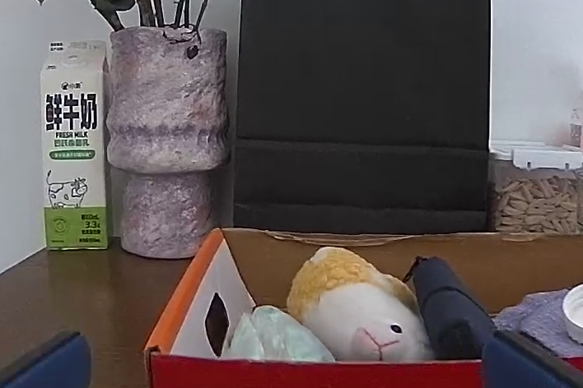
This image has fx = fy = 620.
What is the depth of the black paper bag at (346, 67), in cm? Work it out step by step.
Physical size ≈ 24.9 cm
Edges: (239, 64), (489, 72)
Size in the image = √((489 − 239)² + (72 − 64)²) = 250 px
Distance from the camera = focal length × physical size ÷ size in the image = 620 × 24.9 ÷ 250 = 61.8 cm
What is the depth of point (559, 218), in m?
0.59
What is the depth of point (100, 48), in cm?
65.6
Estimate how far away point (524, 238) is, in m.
0.47
